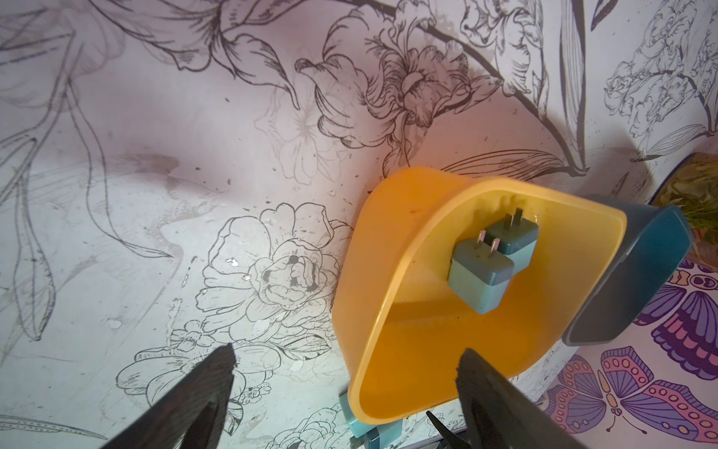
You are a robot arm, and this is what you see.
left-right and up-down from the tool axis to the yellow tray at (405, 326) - 5.3 cm right and 9.9 cm down
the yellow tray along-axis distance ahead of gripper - 10.5 cm
